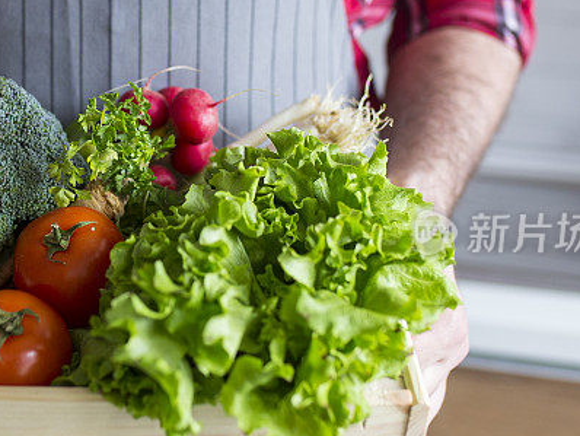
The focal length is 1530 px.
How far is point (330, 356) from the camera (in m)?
0.823
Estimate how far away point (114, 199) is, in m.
0.973
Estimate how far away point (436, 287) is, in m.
0.871
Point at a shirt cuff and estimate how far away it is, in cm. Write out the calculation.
Position in the image: (468, 10)
Edges: (397, 10), (532, 10)
Apparent span = 532 - 397 = 135 px
True span ~ 10.9 cm
Distance from the camera = focal length * true span / apparent span = 1530 * 10.9 / 135 = 123.5 cm
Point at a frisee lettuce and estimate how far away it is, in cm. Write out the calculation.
Position in the image: (268, 296)
Edges: (67, 381), (429, 206)
Apparent span = sqrt((429 - 67)**2 + (381 - 206)**2) = 402 px
True span ~ 22.3 cm
Distance from the camera = focal length * true span / apparent span = 1530 * 22.3 / 402 = 84.9 cm
